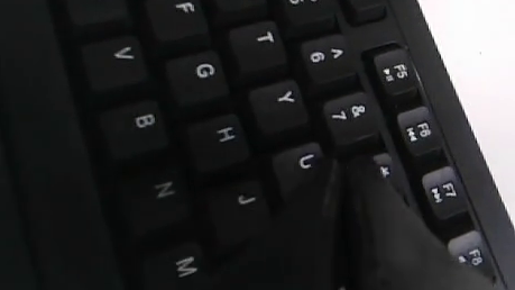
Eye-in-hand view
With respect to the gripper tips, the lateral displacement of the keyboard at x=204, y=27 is 3.9 cm left.
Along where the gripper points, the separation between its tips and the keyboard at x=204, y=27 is 5.3 cm.
